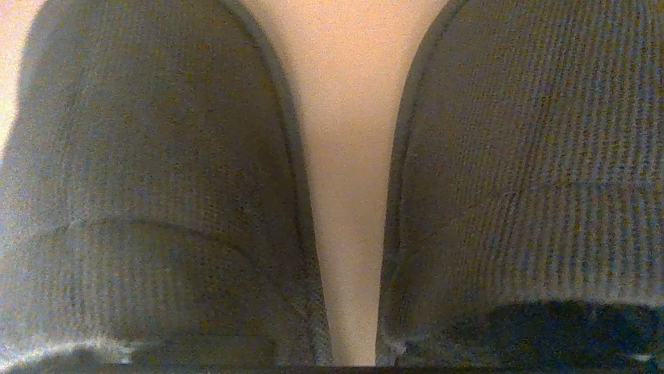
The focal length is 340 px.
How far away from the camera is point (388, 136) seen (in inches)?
4.97

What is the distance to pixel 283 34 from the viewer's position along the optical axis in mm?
127

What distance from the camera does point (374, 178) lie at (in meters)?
0.13

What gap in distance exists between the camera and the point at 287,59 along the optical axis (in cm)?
12.8
